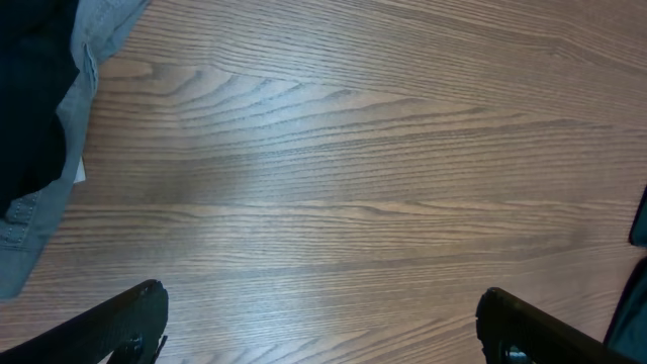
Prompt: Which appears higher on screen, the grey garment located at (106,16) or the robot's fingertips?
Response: The grey garment located at (106,16)

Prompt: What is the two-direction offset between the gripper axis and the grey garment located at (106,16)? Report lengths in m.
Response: 0.143 metres left, then 0.076 metres up

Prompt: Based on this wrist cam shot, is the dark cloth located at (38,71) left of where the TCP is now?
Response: Yep

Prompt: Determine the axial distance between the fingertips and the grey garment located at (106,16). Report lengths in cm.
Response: 16.9 centimetres

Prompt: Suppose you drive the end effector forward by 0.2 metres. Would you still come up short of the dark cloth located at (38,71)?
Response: Nope

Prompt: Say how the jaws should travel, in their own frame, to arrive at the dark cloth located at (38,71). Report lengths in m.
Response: 0.153 metres left, then 0.049 metres up, then 0.112 metres forward

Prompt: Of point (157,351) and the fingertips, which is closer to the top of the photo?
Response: The fingertips

